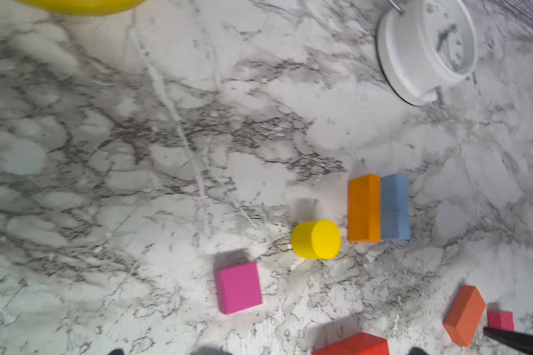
Operator: To land on the yellow cylinder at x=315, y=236, should the light-blue brick at x=396, y=182 move up or down on screen? Format: JSON
Robot: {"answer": "down"}
Operator: Going by the photo, to move the yellow cylinder to where the light-blue brick at x=396, y=182 is, would you go right or left? Format: JSON
Robot: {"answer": "right"}
Operator: Hey, quick question: would the small orange block at x=463, y=318 be narrow enough for the gripper if the fingers open to 0.02 metres? Format: JSON
Robot: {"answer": false}
Operator: Which way across the photo must the yellow cylinder be dragged so that it reaches the small orange block at x=463, y=318? Answer right or left. Format: JSON
Robot: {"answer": "right"}
